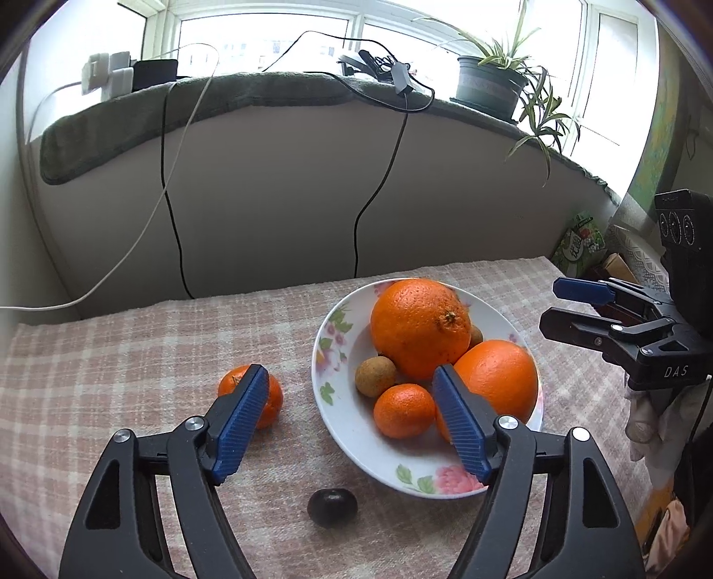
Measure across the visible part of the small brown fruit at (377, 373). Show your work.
Actual span ≈ 2.8 cm
Edges: (357, 388), (393, 362)
Span in the image = √((393 − 357)² + (388 − 362)²) = 44 px
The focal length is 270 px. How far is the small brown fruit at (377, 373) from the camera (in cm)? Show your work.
Distance from the camera = focal length × actual span ÷ span in the image = 270 × 2.8 ÷ 44 = 17.2 cm
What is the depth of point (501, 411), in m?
0.124
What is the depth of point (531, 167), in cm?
42.4
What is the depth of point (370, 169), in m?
0.336
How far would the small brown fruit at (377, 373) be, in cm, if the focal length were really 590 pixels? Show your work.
Distance from the camera = focal length × actual span ÷ span in the image = 590 × 2.8 ÷ 44 = 37.5 cm
